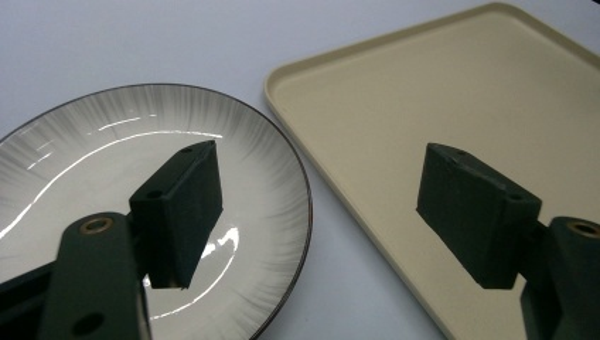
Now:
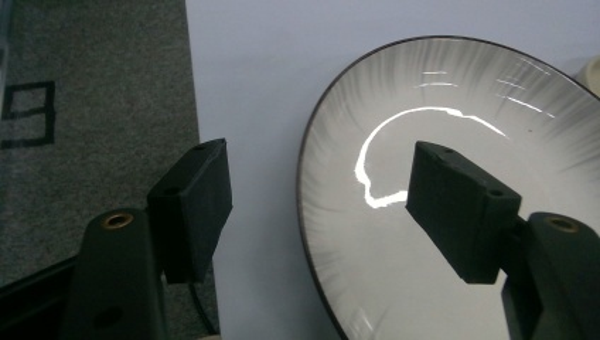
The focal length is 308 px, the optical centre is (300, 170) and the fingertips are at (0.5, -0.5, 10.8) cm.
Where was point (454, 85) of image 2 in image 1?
[142, 118]
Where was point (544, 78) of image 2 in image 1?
[204, 98]
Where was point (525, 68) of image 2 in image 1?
[188, 93]
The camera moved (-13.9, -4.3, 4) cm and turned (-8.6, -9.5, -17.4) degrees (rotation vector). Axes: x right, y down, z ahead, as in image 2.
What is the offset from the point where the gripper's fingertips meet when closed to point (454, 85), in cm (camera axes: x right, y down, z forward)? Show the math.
Match in image 1: (142, 118)
Lens distortion: small
With the camera's turn undone = (142, 118) rotated by (8.6, 9.5, 17.4) degrees = (224, 37)
Shift in x = 224 - 454 = -230 px
Pixels from centre = 224 - 300 = -76 px
Depth = (focal length · move right - pixels from centre · move ahead) / shift = (308 · (-13.9) - (-76) · 4) / (-230) = (-4281.2 - (-304)) / (-230) = -3977.2 / (-230) = 17.3 cm
Right of the camera ≈ 8.8 cm
Down from the camera ≈ -4.8 cm
Offset = (right, down, depth) - fingertips = (8.8, -4.8, 17.3) - (0.5, -0.5, 10.8) = (8.3, -4.3, 6.5) cm
Between the fingers? no
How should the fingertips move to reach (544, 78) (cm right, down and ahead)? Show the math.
Match in image 1: (204, 98)
Lens distortion: small
With the camera's turn undone = (204, 98) rotated by (8.6, 9.5, 17.4) degrees = (287, 32)
Shift in x = 287 - 544 = -257 px
Pixels from centre = 287 - 300 = -13 px
Depth = (focal length · move right - pixels from centre · move ahead) / shift = (308 · (-13.9) - (-13) · 4) / (-257) = (-4281.2 - (-52)) / (-257) = -4229.2 / (-257) = 16.5 cm
Right of the camera = (x - centre x) · depth / focal length = (544 - 300) · 16.5 / 308 = 13.1 cm
Down from the camera = (y - centre y) · depth / focal length = (78 - 170) · 16.5 / 308 = -4.9 cm
Offset = (right, down, depth) - fingertips = (13.1, -4.9, 16.5) - (0.5, -0.5, 10.8) = (12.6, -4.4, 5.7) cm
Between the fingers? no
